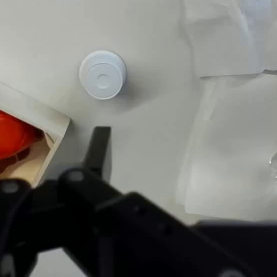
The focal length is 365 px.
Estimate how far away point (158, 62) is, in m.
0.397
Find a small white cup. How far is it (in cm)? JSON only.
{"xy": [102, 80], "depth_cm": 35.0}
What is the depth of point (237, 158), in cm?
42.6
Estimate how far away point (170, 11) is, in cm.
38.5
